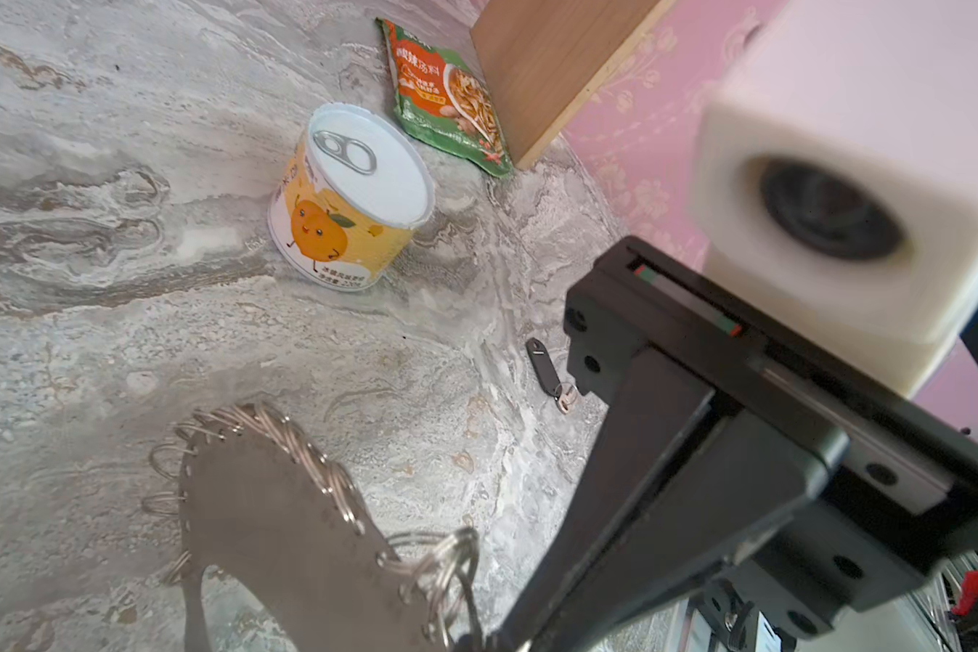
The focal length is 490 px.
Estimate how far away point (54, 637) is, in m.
0.158
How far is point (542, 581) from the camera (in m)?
0.108
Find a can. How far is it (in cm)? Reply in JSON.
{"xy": [353, 199], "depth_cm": 24.3}
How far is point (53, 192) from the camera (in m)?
0.214
